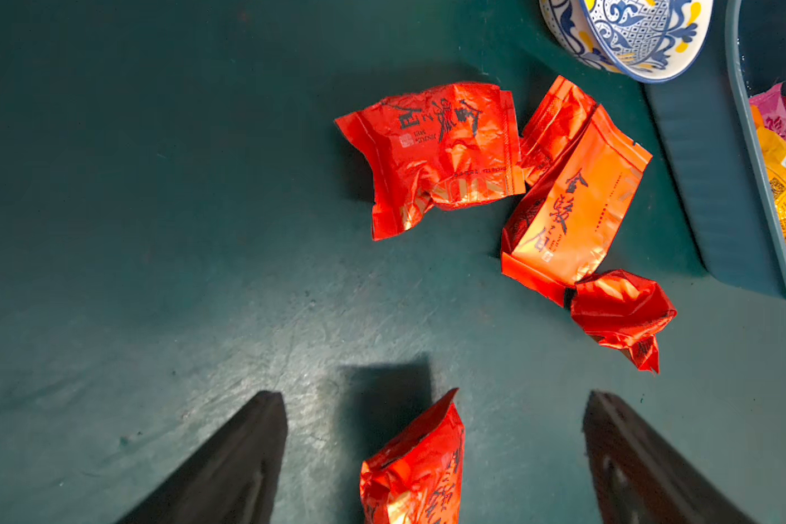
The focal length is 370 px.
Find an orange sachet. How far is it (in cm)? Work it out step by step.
Pixel: (559, 231)
Edge pixels: (521, 283), (631, 140)
Apparent size = √((631 − 521)² + (283 − 140)²) = 180 px
Actual size ≈ 9.8 cm
Depth = focal length × actual size ÷ apparent size = 370 × 9.8 ÷ 180 = 20.1 cm
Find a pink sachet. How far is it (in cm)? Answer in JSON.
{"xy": [767, 101], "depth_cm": 29.0}
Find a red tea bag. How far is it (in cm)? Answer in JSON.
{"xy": [410, 477], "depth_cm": 15.4}
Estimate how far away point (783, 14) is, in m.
0.286
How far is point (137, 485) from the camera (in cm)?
13.9
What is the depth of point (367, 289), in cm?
17.9
